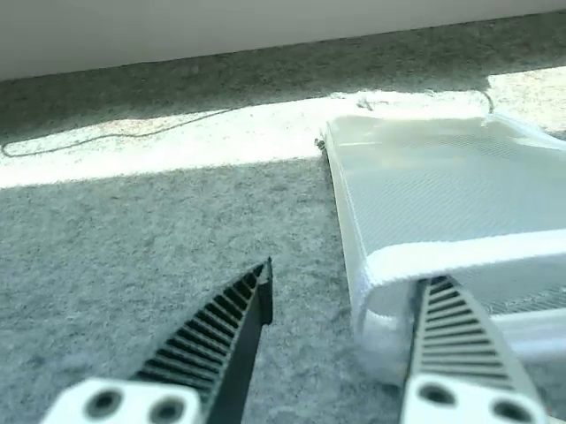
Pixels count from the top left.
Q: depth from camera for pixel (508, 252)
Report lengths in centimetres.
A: ~11 centimetres
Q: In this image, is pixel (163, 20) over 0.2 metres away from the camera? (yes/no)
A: yes
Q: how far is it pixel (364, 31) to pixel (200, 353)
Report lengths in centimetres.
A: ~41 centimetres
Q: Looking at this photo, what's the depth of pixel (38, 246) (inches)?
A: ~10 inches
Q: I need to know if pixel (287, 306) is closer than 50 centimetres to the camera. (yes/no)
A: yes
